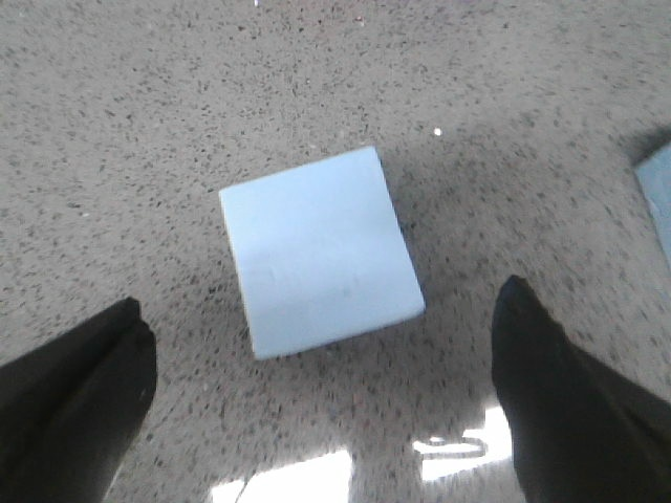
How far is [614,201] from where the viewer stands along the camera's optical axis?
0.231 meters

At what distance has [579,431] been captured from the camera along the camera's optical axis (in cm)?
7.8

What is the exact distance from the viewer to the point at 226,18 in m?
0.271

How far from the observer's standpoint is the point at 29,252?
249 mm

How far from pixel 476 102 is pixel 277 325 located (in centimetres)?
14.8

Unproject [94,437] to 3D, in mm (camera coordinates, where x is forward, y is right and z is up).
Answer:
(80, -37, -32)

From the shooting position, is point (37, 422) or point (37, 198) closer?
point (37, 422)

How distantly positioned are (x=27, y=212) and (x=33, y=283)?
36 millimetres

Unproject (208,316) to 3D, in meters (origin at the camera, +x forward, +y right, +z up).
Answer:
(0.235, -0.058, -0.040)

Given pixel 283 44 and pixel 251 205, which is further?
pixel 283 44

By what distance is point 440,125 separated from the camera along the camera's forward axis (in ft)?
0.809

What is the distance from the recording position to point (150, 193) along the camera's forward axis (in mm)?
251

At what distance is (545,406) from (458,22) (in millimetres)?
218

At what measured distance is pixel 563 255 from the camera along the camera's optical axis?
227 mm

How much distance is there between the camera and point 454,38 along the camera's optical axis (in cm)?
25.7

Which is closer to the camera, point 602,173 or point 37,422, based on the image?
point 37,422

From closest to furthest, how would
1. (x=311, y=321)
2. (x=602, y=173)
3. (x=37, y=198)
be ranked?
(x=311, y=321) < (x=602, y=173) < (x=37, y=198)

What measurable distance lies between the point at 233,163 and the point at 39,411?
0.190 meters

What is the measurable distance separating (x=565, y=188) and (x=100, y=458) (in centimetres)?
21.5

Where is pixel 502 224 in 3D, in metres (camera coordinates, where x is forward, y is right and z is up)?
(0.233, 0.075, 0.002)

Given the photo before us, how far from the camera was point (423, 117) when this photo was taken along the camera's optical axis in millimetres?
248

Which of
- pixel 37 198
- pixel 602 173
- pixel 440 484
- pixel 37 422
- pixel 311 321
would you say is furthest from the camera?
pixel 37 198

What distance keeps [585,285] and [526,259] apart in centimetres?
2.6
